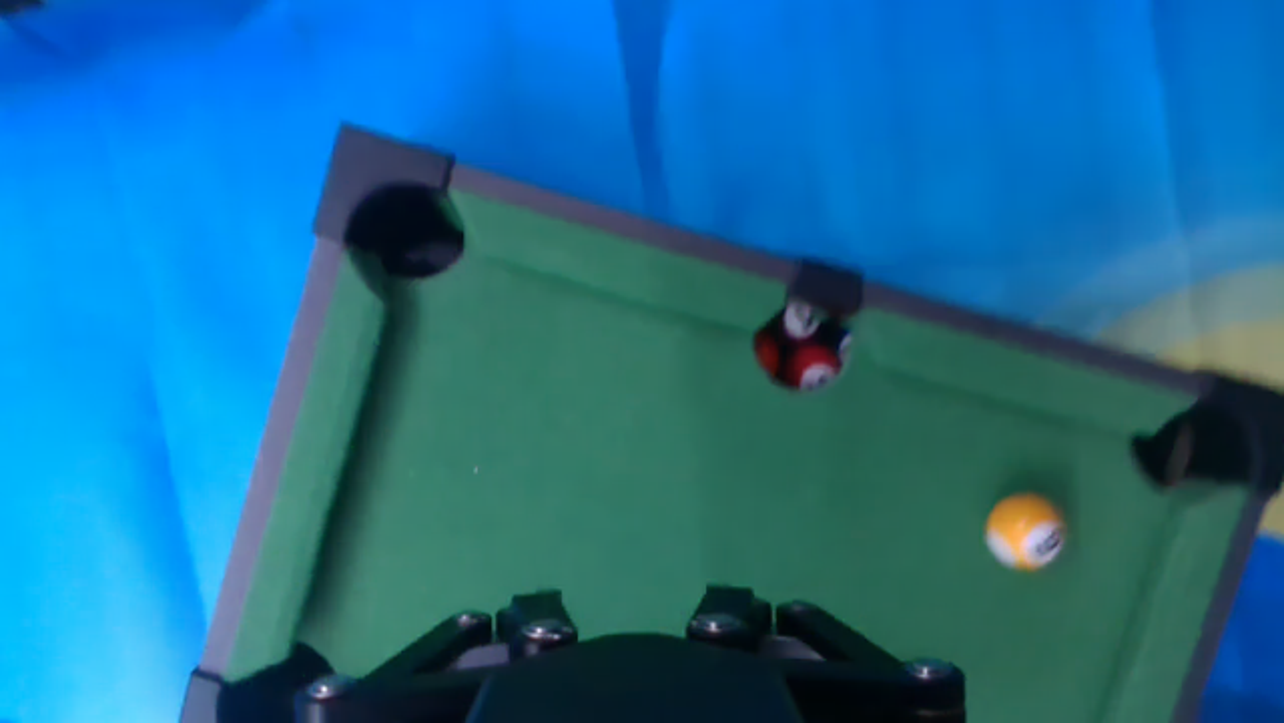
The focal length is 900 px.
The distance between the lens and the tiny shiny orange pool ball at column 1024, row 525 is 308 mm.
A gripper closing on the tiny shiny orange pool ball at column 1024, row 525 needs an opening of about 26 mm.
